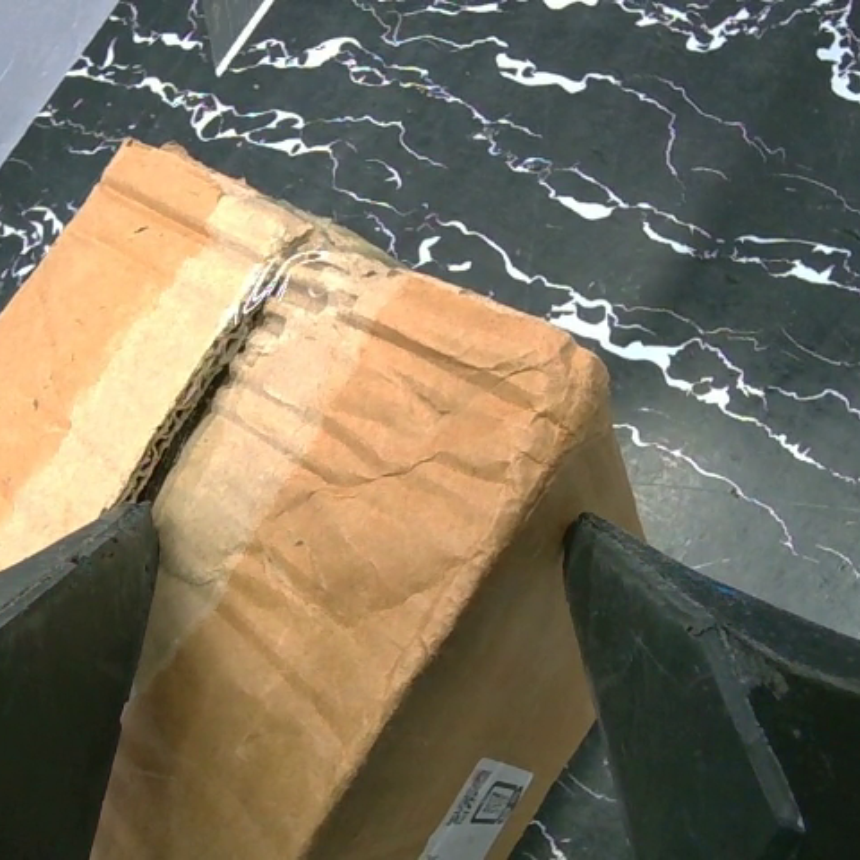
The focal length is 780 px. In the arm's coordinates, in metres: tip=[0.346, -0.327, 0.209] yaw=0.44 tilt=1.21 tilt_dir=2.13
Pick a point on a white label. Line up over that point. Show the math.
White label: at (488, 814)
Spot straight below the gripper: (358, 529)
Gap right in the picture ≈ 0.011 m
Gap up in the picture ≈ -0.059 m
Picture right, in the arm's axes = (cos(yaw), sin(yaw)) = (cos(0.44), sin(0.44)) = (0.905, 0.426)
Picture up, in the arm's axes = (-sin(yaw), cos(yaw)) = (-0.426, 0.905)
Move = gap right * picture right + gap up * picture up = 0.011 * (0.905, 0.426) + (-0.059) * (-0.426, 0.905) = (0.035, -0.049) m
New position = tip + move = (0.346, -0.327) + (0.035, -0.049) = (0.381, -0.376) m
Distance to move = sqrt(0.035^2 + (-0.049)^2) = 0.060 m
Lined up before the move (within 0.02 m)? 0.060 >= 0.02, so no
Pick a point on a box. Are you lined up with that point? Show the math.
Box: at (350, 420)
Spot straight below the gripper: (358, 529)
Gap right in the picture ≈ 0.005 m
Gap up in the picture ≈ 0.014 m
Picture right, in the arm's axes = (cos(yaw), sin(yaw)) = (cos(0.44), sin(0.44)) = (0.905, 0.426)
Picture up, in the arm's axes = (-sin(yaw), cos(yaw)) = (-0.426, 0.905)
Move = gap right * picture right + gap up * picture up = 0.005 * (0.905, 0.426) + 0.014 * (-0.426, 0.905) = (-0.001, 0.015) m
New position = tip + move = (0.346, -0.327) + (-0.001, 0.015) = (0.345, -0.312) m
Distance to move = sqrt((-0.001)^2 + 0.015^2) = 0.015 m
Lined up (within 0.02 m)? 0.015 < 0.02, so yes
